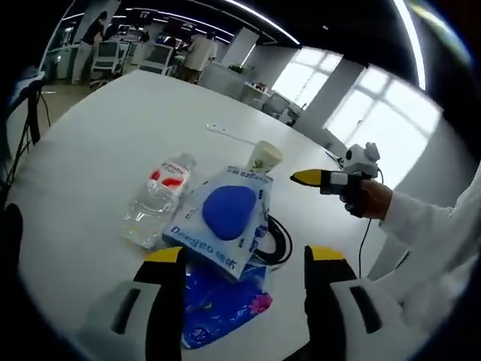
I need to know which is nearer the camera, the plastic bottle or the paper cup. Answer: plastic bottle
What does the wipes pack at 219,222 measure across? Measure in inches. A rough figure will do. Digits only. Answer: 5
How far off is the wipes pack at 219,222 from the plastic bottle at 154,204? Measure in inches. A rough figure will do. Digits only. Answer: 4
